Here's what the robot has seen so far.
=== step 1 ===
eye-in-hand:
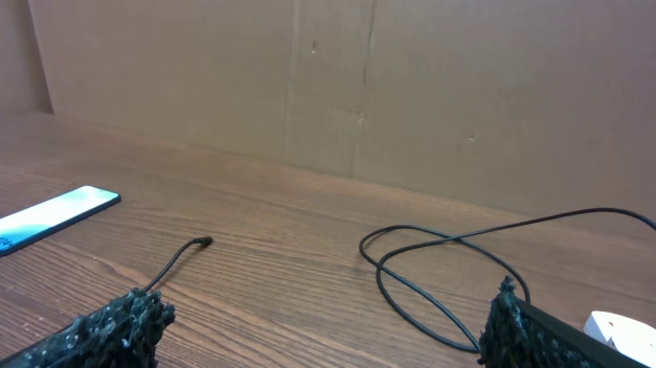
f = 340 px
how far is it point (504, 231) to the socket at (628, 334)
It comes to 220 mm.
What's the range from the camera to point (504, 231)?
Somewhere near 522 mm.
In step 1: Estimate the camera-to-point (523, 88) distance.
The depth is 520 mm.
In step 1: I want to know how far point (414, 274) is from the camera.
408 mm, roughly.
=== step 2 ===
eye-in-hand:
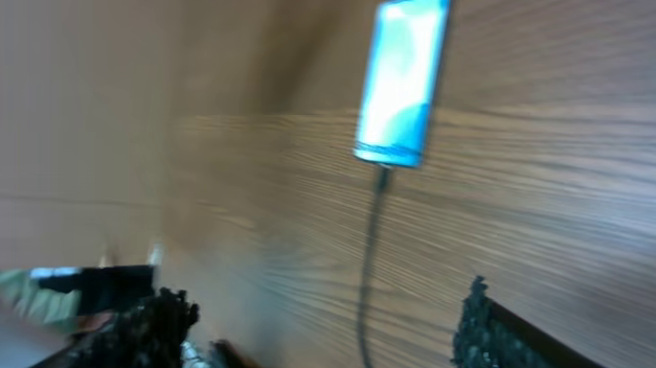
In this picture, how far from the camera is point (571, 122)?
It's roughly 218 mm from the lens.
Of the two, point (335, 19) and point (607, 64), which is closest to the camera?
Point (607, 64) is nearer the lens.
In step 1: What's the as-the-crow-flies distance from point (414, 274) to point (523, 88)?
I get 342 mm.
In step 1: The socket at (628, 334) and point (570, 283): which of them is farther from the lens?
That would be point (570, 283).
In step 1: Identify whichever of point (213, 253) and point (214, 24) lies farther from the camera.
Point (214, 24) is further.
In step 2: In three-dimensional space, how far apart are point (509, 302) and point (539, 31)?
Close to 192 mm.
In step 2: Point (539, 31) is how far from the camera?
Close to 237 mm.
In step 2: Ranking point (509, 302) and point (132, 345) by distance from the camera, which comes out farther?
Point (509, 302).
